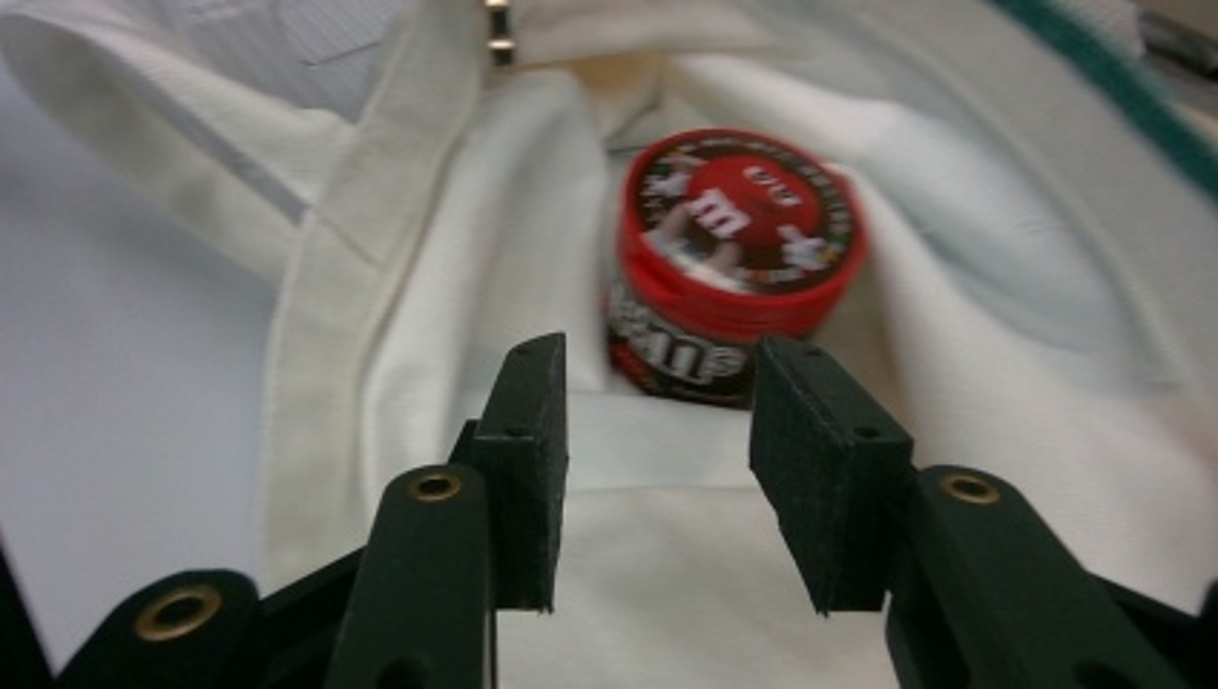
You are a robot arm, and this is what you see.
width of the can at (742, 242)	58 mm
distance camera to the bag at (412, 208)	186 mm
sensor-to-can at (742, 242) distance	152 mm
